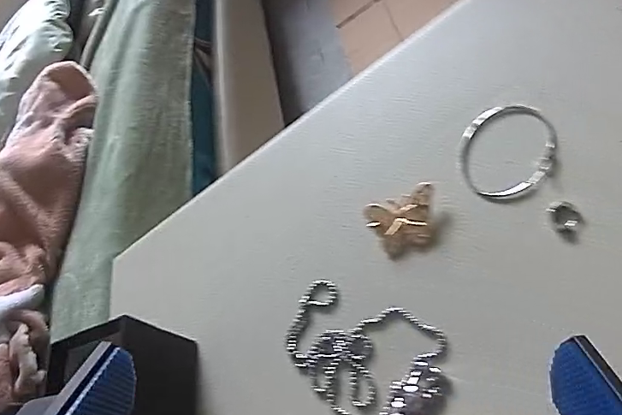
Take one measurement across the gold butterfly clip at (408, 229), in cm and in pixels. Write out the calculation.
True size ≈ 2.7 cm
Edge pixels: (397, 199), (416, 247)
Size in pixels = sqrt((416 - 397)^2 + (247 - 199)^2) = 52 px
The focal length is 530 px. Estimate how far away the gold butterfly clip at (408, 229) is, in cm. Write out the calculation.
Distance from the camera = focal length * true size / size in pixels = 530 * 2.7 / 52 = 27.5 cm
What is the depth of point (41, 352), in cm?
45.5
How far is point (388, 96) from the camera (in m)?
0.326
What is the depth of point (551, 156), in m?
0.237
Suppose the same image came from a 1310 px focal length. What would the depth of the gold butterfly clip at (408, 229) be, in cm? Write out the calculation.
Distance from the camera = focal length * true size / size in pixels = 1310 * 2.7 / 52 = 68.0 cm
